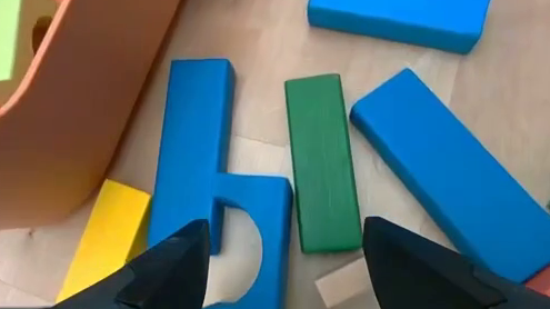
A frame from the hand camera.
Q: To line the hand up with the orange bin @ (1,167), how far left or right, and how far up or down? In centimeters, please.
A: The offset is 9.5 cm to the left and 1.8 cm up.
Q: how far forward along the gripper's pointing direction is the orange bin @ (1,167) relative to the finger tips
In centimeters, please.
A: 1.7 cm forward.
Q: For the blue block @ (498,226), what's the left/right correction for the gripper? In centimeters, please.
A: Maybe 8.0 cm to the right.
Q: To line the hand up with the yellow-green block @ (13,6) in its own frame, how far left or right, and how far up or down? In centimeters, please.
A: Aligning the claw with the yellow-green block @ (13,6) in the tool frame takes 12.9 cm to the left and 7.5 cm up.
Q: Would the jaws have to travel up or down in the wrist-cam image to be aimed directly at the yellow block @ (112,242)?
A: Shift down, then it points at the yellow block @ (112,242).
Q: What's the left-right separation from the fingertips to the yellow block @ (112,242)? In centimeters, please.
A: It's 7.2 cm to the left.
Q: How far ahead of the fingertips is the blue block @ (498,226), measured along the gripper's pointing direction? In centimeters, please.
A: About 2.1 cm, forward only.
